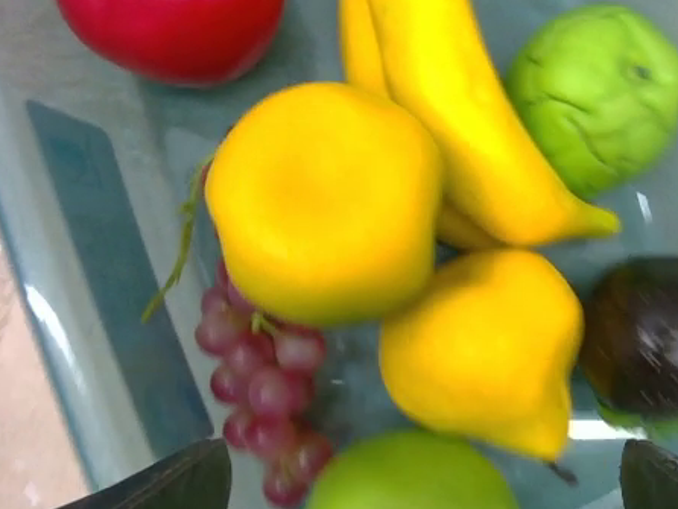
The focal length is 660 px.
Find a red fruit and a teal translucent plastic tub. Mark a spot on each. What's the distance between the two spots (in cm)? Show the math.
Red fruit: pixel (181, 25), depth ≈ 22.1 cm
Teal translucent plastic tub: pixel (91, 139), depth ≈ 23.3 cm
Gap in the image plane ≈ 5.0 cm
Depth gap = 23.3 - 22.1 = 1.2 cm
Distance = sqrt(gap in the image plane^2 + depth gap^2) = sqrt(5.0^2 + 1.2^2) = 5.1 cm
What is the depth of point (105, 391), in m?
0.199
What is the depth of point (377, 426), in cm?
27.8
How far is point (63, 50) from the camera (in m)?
0.275
